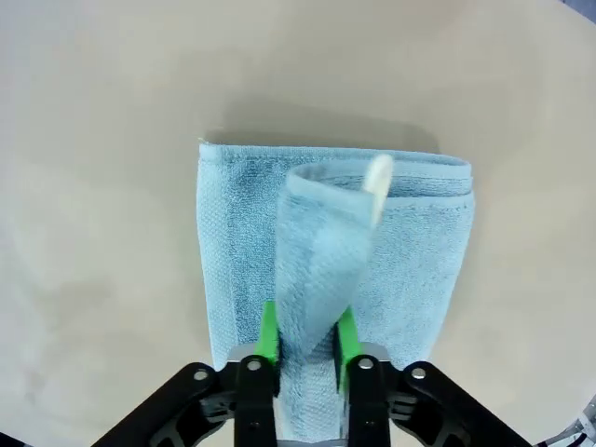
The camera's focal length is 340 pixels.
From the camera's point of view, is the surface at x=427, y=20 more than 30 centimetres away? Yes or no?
No.

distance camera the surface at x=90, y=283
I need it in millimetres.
221 millimetres.

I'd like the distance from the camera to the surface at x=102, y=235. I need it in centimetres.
20.6 centimetres.

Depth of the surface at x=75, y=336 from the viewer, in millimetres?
242 millimetres.

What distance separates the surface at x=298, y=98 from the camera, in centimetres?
18.0 centimetres.

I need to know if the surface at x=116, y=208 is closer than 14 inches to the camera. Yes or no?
Yes.

